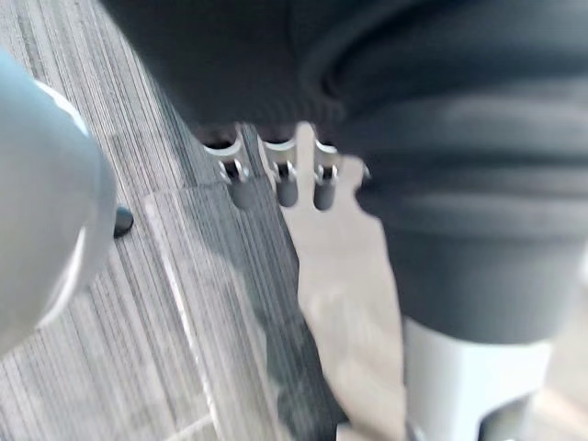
(1) Let me know the depth of pixel (x=249, y=255). Answer in centimeters. Tell me briefly.
Solution: 58.8 cm or so.
(2) Please estimate how far pixel (x=249, y=255) lies from pixel (x=216, y=412). Answer in centimeters. Tell me briefly.
Solution: Around 30.1 cm, point to point.
(3) Camera distance of pixel (x=272, y=272)? Answer in centimeters. Tell me briefly.
Solution: 61.3 cm, roughly.
(4) Judging from the image, how far is pixel (x=295, y=302) from pixel (x=68, y=388)? Answer in centimeters. Answer in a sentence.
Solution: They're about 41.0 cm apart.
(5) Tell me: pixel (x=62, y=347) or pixel (x=244, y=242), which is nearer the camera? Tell me briefly.
Solution: Pixel (x=62, y=347), it seems.
(6) Identify whichever of pixel (x=216, y=412) and pixel (x=68, y=388) lies farther from the camera. Answer in a sentence.
Solution: Pixel (x=216, y=412) is deeper.
(7) Estimate the distance from the camera to pixel (x=295, y=302). Answer in centimeters. Answer in a sentence.
Solution: Its depth is about 63.7 cm.
